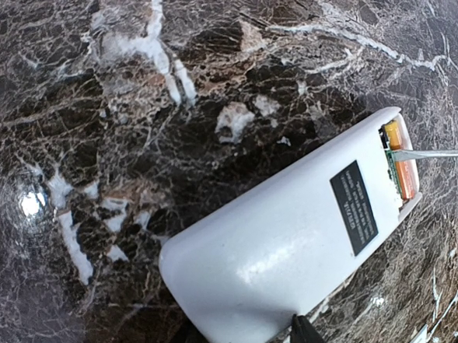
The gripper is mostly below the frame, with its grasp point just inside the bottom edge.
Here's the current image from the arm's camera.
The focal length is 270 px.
Say whether the black rectangular label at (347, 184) is left of the gripper.
A) No B) Yes
Answer: A
